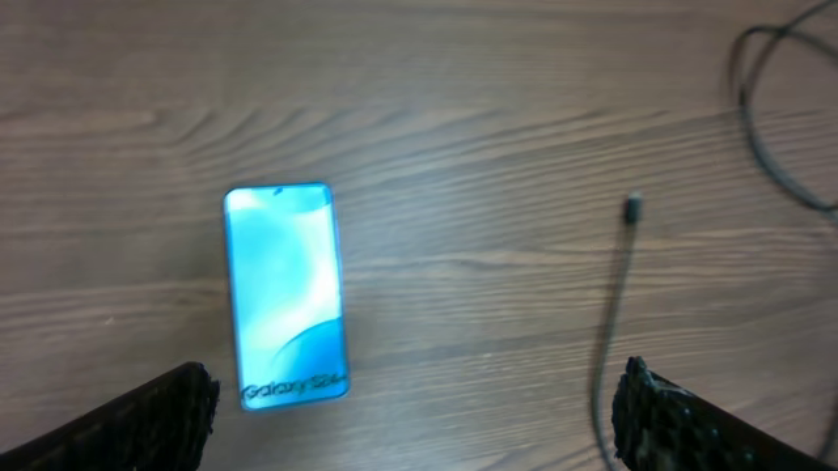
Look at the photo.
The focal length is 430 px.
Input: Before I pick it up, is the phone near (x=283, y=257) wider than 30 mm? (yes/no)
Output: Yes.
